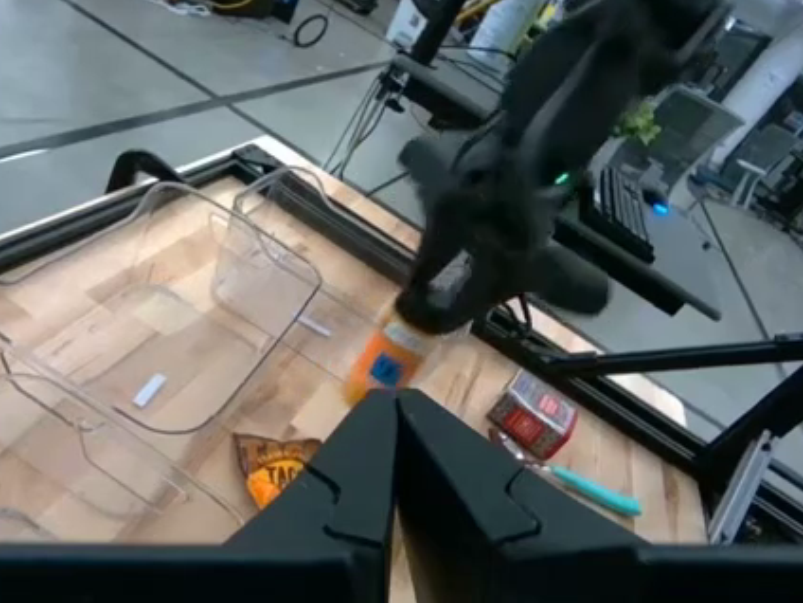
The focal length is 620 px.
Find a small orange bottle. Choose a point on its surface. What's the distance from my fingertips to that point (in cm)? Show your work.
Where the fingertips would meet: pixel (397, 412), depth ≈ 11.0 cm
Small orange bottle: pixel (400, 346), depth ≈ 45.8 cm
Ahead = object depth − fingertip depth = 45.8 − 11.0 = 34.8 cm
Right of the fingertips ≈ 3.4 cm
Down from the fingertips ≈ 1.1 cm
Straight-line distance = √(ahead² + right² + down²) = √(34.8² + 3.4² + 1.1²) = 35.0 cm
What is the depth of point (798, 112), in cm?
474.6
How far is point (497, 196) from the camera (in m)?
0.378
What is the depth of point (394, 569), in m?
0.469
